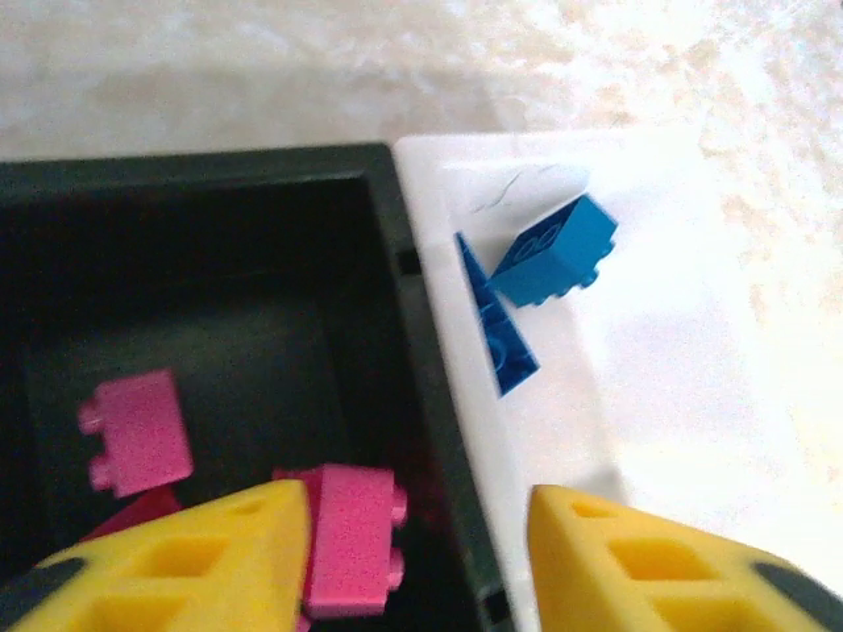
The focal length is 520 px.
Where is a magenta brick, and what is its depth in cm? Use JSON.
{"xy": [133, 411], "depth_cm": 14.4}
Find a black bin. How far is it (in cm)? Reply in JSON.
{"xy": [258, 273], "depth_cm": 19.4}
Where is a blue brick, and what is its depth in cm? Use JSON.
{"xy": [555, 257], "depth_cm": 19.3}
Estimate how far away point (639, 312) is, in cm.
21.3
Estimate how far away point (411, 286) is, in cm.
13.4
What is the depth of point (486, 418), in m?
0.134
